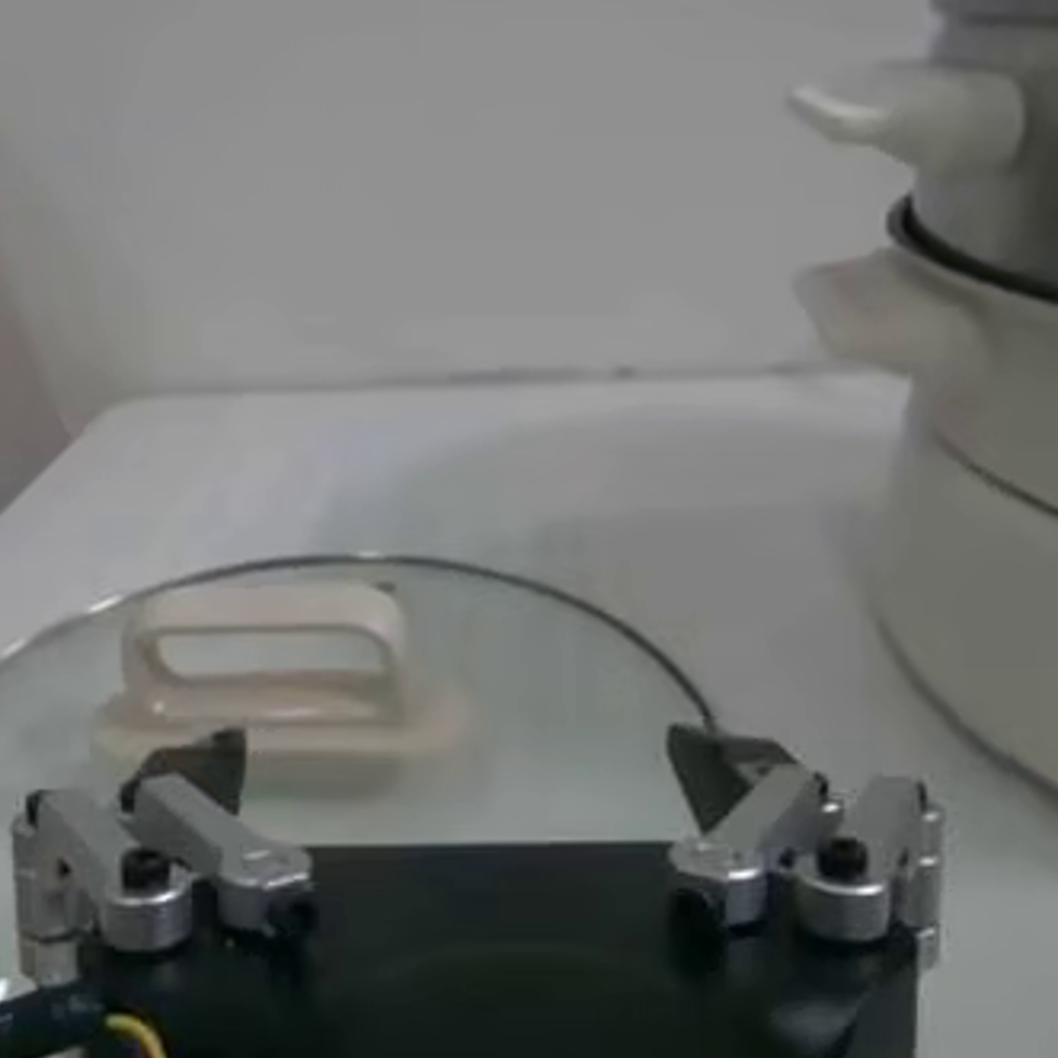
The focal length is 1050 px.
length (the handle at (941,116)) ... 7 centimetres
